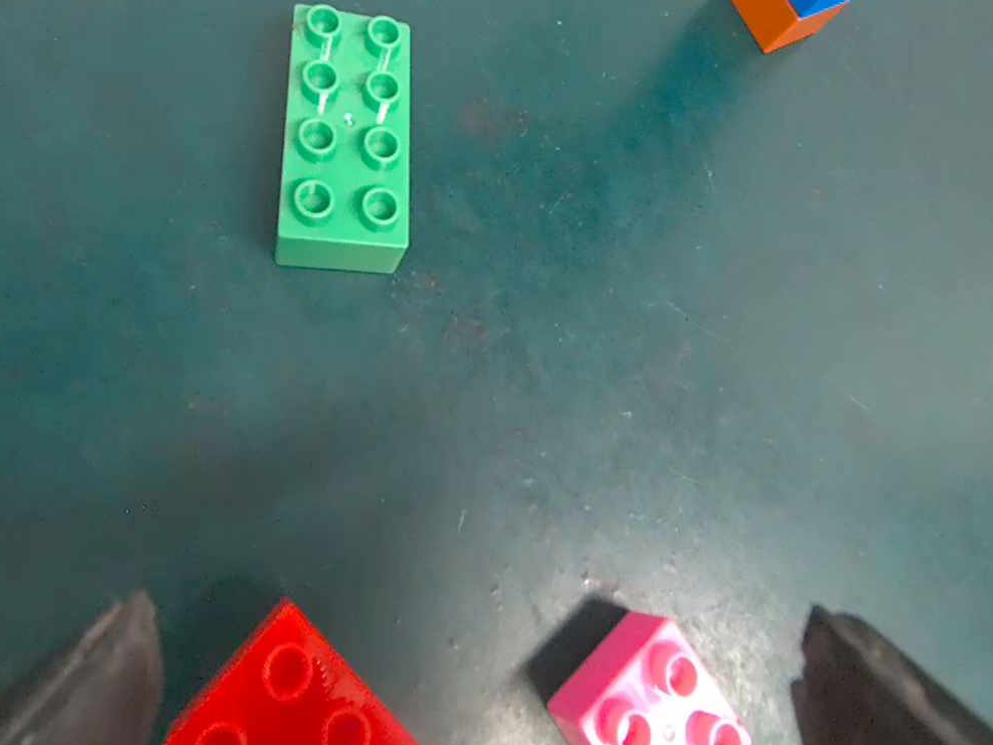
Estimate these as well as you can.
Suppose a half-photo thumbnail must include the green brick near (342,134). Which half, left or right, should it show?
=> left
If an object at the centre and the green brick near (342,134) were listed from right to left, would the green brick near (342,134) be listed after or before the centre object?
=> after
